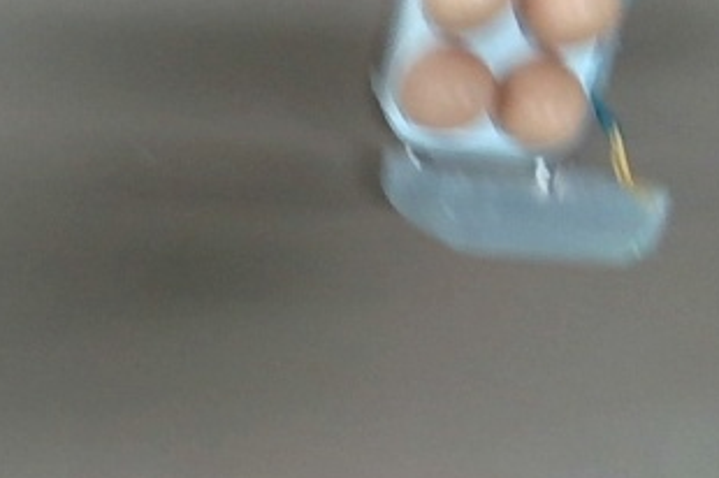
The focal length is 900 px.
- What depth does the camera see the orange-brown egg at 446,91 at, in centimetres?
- 40 cm
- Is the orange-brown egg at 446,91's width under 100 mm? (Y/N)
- Y
